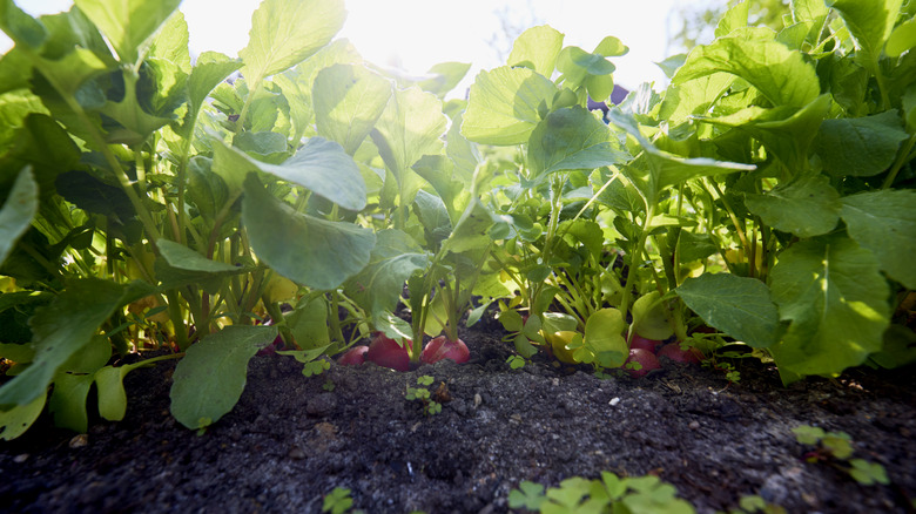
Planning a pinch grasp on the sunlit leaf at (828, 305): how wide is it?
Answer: 2.2 inches
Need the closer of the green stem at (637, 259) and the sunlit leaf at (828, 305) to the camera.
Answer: the sunlit leaf
